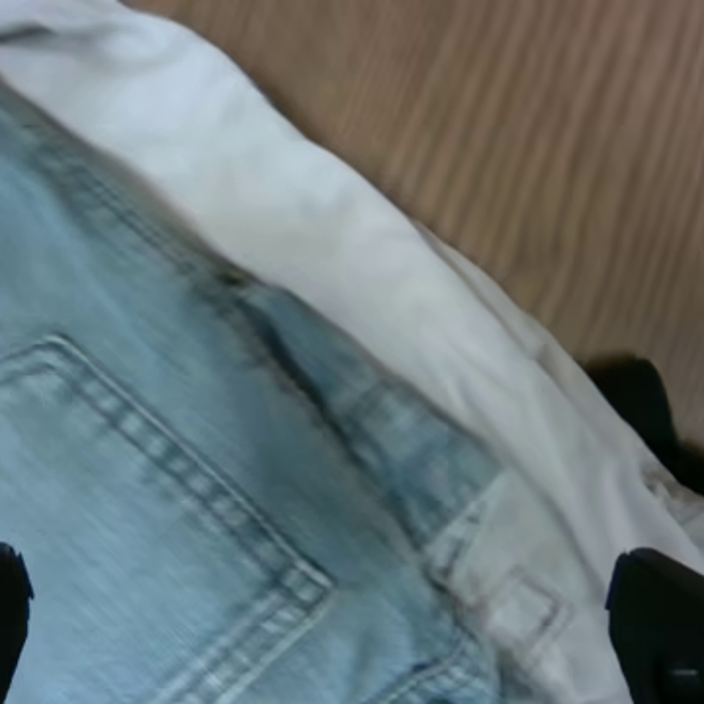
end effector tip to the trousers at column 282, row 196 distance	6 inches
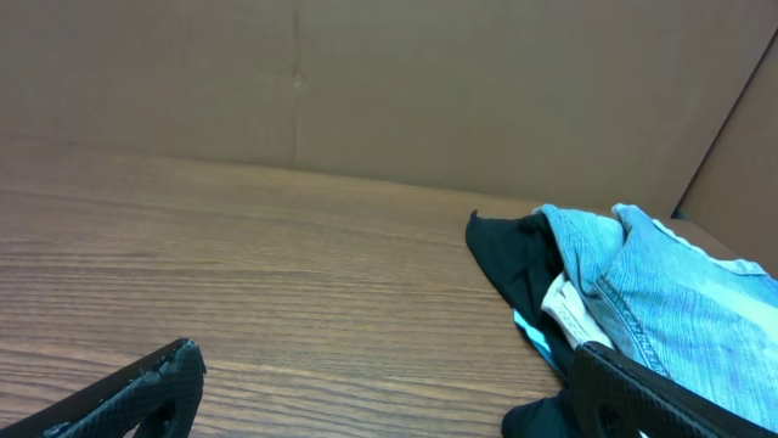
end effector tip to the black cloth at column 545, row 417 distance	9 inches
